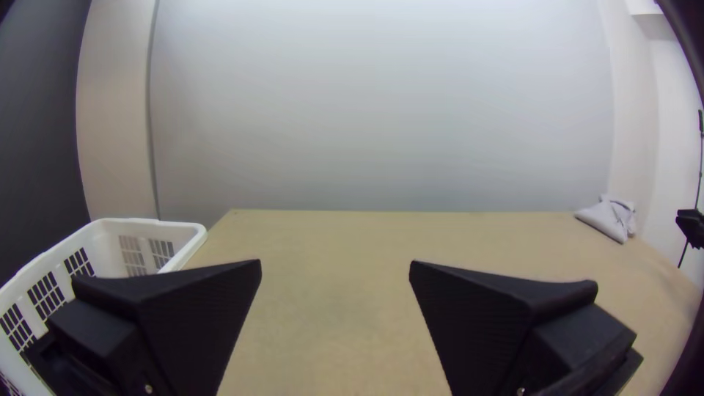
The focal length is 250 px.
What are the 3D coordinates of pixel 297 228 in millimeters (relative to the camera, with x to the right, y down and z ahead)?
(-62, 43, 422)

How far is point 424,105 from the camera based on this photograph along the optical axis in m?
0.605

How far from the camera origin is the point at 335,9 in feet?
1.698

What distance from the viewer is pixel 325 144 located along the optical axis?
0.650 metres

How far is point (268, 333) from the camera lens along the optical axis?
21.1 cm

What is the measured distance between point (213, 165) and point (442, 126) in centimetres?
65.9

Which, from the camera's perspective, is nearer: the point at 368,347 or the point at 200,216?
the point at 368,347

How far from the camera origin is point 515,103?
579 millimetres

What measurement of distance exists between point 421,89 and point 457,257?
45.9 centimetres

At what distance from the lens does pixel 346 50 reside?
56.2cm

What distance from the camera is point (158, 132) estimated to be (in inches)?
25.45

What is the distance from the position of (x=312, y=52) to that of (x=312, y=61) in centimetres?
2.7

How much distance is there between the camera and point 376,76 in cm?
58.4

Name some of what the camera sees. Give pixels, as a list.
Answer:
- cloth (611, 217)

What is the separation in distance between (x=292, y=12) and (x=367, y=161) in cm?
46.4

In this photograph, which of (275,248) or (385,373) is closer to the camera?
(385,373)

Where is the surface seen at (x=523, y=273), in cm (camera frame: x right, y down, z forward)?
(27.4, 10.2, 28.1)

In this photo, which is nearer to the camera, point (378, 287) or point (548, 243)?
point (378, 287)
